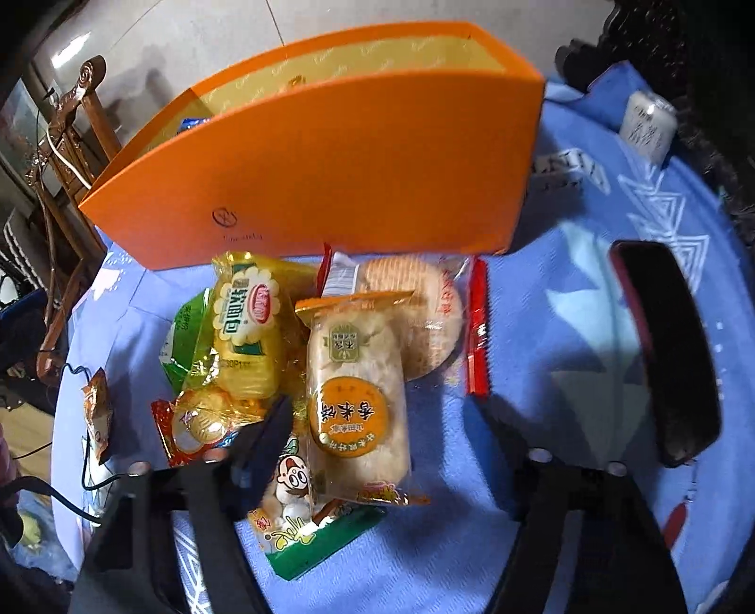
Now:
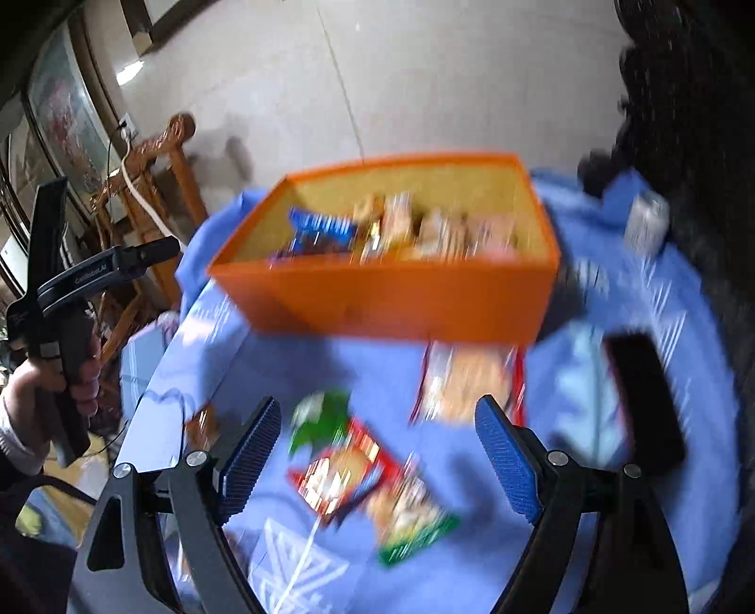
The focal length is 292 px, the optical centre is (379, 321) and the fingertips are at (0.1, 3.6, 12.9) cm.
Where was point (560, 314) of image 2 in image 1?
[545, 215]
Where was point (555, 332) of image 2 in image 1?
[539, 238]
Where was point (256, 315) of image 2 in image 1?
[140, 252]
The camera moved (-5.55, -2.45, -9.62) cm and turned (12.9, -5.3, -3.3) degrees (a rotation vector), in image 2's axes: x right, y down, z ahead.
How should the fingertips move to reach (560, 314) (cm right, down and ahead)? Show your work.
Match in image 1: (545, 215)
Lens distortion: too large to triangulate
Depth by eye ≈ 27.0 cm
Right of the camera ≈ 19.5 cm
Down from the camera ≈ -0.8 cm
Offset = (right, down, depth) − fingertips = (19.5, -0.8, 27.0) − (0.1, 3.6, 12.9) = (19.4, -4.4, 14.1) cm
Would closing now pinch that exact spot? no
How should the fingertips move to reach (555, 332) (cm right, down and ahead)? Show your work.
Match in image 1: (539, 238)
Lens distortion: too large to triangulate
Depth by eye ≈ 26.1 cm
Right of the camera ≈ 18.1 cm
Down from the camera ≈ 1.1 cm
Offset = (right, down, depth) − fingertips = (18.1, 1.1, 26.1) − (0.1, 3.6, 12.9) = (18.0, -2.5, 13.2) cm
Would closing now pinch that exact spot? no
